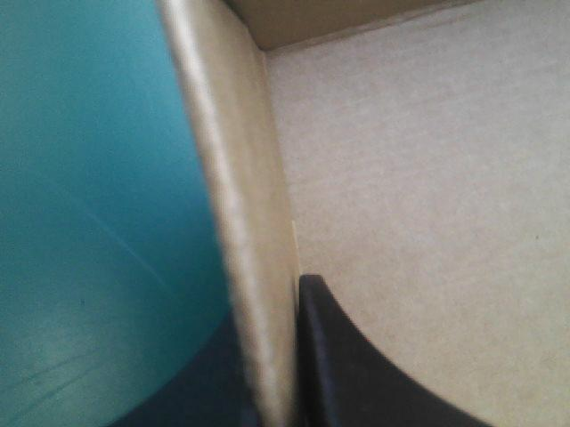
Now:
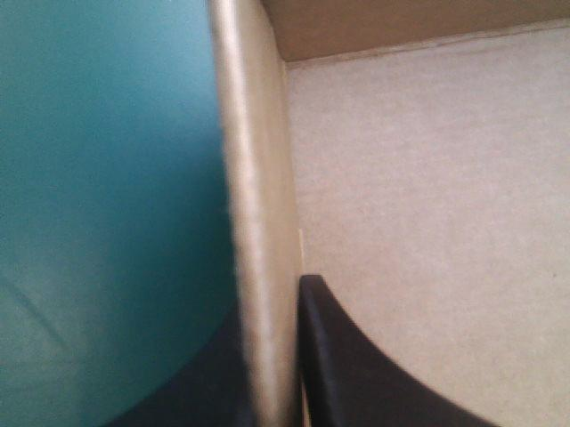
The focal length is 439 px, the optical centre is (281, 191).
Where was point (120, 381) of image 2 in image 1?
[207, 319]
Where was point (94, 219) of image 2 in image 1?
[184, 206]
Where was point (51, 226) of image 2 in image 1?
[155, 213]
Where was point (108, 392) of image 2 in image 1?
[199, 328]
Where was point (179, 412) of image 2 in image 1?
on the gripper
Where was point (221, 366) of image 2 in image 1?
on the gripper
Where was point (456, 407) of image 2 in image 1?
on the gripper
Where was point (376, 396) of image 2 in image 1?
on the gripper
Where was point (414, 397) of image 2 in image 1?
on the gripper
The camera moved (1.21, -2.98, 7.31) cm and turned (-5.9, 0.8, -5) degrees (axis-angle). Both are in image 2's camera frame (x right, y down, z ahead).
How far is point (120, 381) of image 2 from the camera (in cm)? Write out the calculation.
Match in image 1: (207, 319)
Lens distortion: small
Without the rotation = (207, 319) rotated by (5.9, -0.8, 5) degrees = (194, 265)
Disparity in y = 265 - 381 = -116 px
Pixels from centre = 265 - 191 = 74 px
Depth = (focal length * move down - pixels from centre * move ahead) / disparity = (439 * (-2.98) - 74 * 7.31) / (-116) = (-1308.22 - 540.94) / (-116) = -1849.16 / (-116) = 15.9 cm
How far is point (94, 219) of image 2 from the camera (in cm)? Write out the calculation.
Match in image 1: (184, 206)
Lens distortion: small
Without the rotation = (184, 206) rotated by (5.9, -0.8, 5) degrees = (178, 152)
Disparity in x = 178 - 94 = 84 px
Pixels from centre = 178 - 281 = -103 px
Depth = (focal length * move right - pixels from centre * move ahead) / disparity = (439 * 1.21 - (-103) * 7.31) / 84 = (531.19 - (-752.93)) / 84 = 1284.12 / 84 = 15.3 cm
